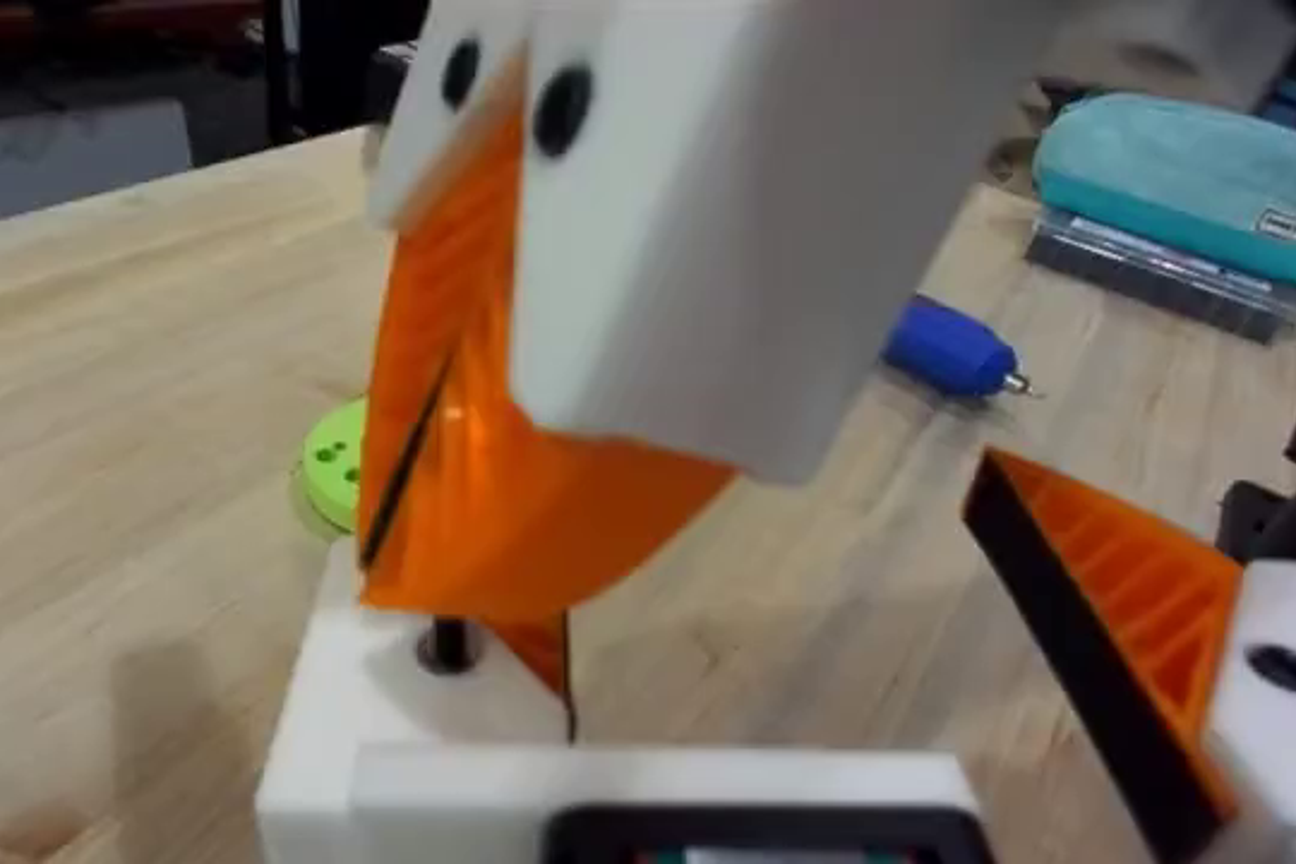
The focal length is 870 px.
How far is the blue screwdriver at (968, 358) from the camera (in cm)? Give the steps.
Physical span ≈ 4.6 cm
Endpoints: (950, 395), (985, 324)
Apparent span = sqrt((985 - 950)^2 + (395 - 324)^2) = 79 px
Distance = focal length * physical span / apparent span = 870 * 4.6 / 79 = 50.7 cm
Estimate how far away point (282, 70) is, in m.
2.743
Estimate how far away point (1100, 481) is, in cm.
49.5
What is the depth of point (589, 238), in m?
0.094
